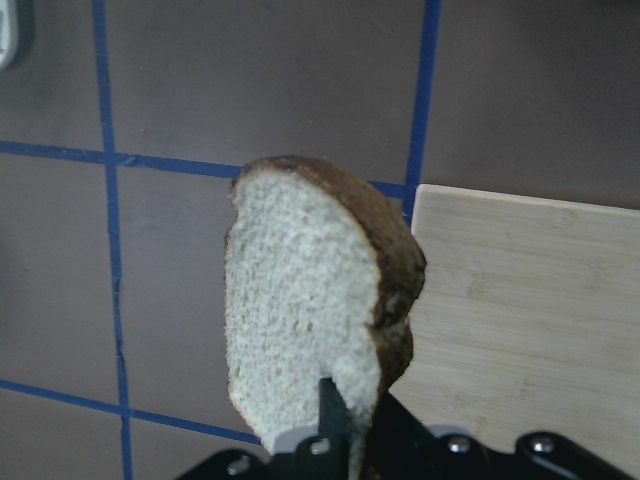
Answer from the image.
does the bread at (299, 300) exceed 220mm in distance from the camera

no

